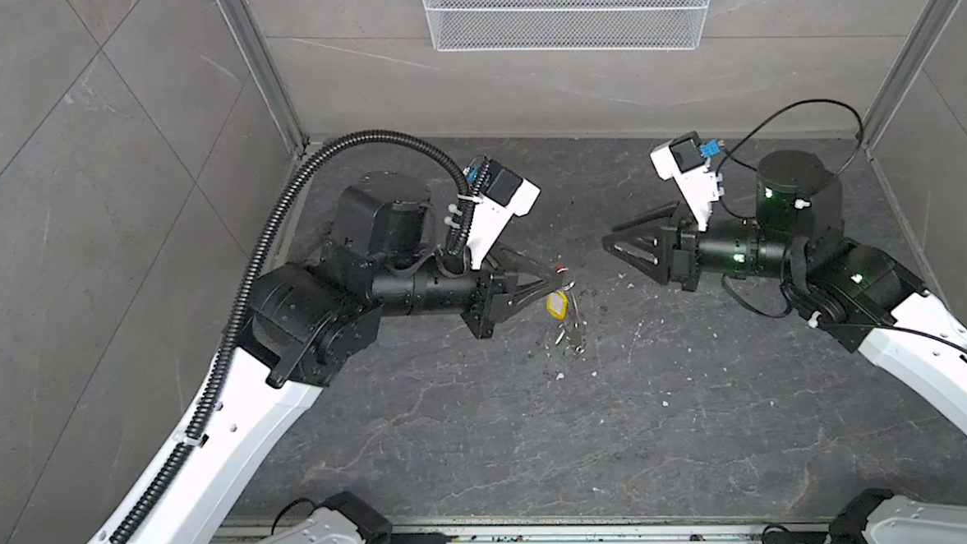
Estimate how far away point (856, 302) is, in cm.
49.4
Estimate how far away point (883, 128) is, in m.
1.225
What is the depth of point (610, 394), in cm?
89.5
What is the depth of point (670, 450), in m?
0.845
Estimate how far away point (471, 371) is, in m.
0.919
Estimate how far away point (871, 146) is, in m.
1.270
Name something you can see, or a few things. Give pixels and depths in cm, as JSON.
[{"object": "white wire mesh basket", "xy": [603, 2], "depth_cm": 90.0}]
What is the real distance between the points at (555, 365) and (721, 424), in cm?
25.7
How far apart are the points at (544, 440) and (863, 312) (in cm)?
52.0
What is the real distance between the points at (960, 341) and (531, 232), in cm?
71.4
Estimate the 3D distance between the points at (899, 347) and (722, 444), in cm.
44.5
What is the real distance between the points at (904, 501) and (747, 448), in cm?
23.8
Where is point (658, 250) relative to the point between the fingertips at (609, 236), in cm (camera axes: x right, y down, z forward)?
4.5, 1.0, -4.9
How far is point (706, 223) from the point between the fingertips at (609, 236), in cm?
10.9
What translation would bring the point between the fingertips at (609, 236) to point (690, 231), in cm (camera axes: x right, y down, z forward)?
7.0, -1.1, -8.5
